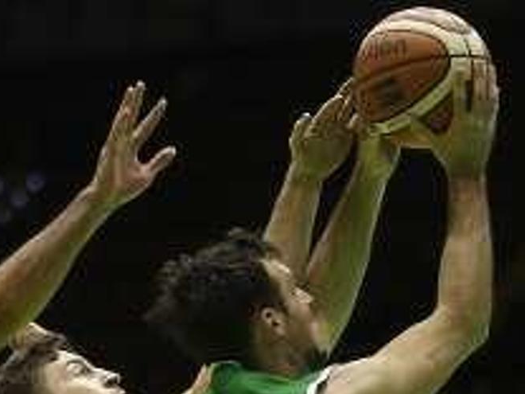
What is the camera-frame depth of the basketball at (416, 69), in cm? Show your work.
Edge pixels: (351, 78), (496, 78)
Real size across the view: about 27.7 cm
Apparent size = 496 - 351 = 145 px
Focal length: about 3720 px
Depth = focal length * real size / apparent size = 3720 * 27.7 / 145 = 710.6 cm
